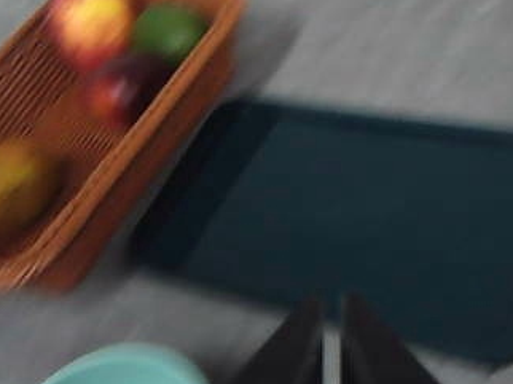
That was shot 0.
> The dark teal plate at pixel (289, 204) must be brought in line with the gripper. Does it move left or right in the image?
right
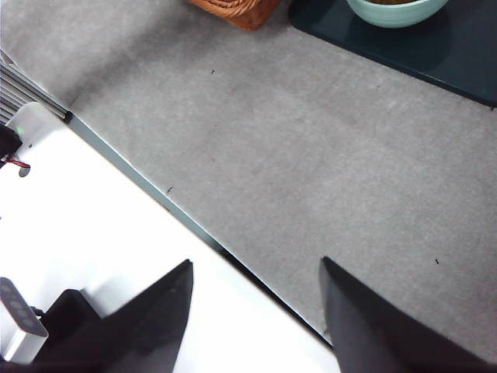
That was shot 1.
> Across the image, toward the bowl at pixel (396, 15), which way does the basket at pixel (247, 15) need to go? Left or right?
right
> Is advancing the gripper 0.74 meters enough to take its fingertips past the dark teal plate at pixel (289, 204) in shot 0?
yes
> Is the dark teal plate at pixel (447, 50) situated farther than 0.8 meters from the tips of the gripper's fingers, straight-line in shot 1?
no
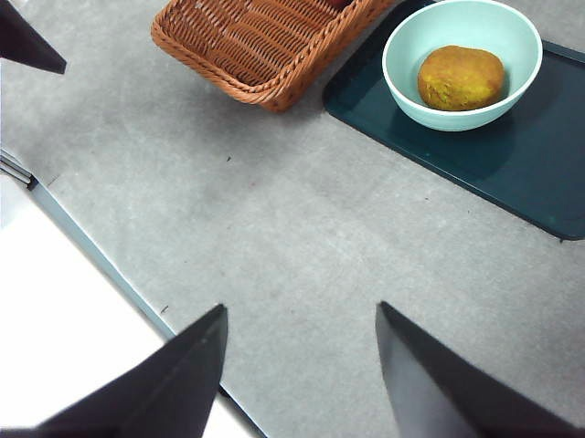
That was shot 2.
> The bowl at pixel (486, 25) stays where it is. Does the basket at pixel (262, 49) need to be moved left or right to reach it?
right
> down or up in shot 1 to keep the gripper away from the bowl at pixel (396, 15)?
down
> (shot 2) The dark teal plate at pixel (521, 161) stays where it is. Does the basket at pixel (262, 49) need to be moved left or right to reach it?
right
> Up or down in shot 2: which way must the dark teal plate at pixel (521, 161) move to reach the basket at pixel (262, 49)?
up
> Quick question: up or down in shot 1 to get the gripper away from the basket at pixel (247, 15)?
down
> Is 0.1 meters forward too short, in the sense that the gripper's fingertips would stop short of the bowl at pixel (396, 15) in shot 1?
yes
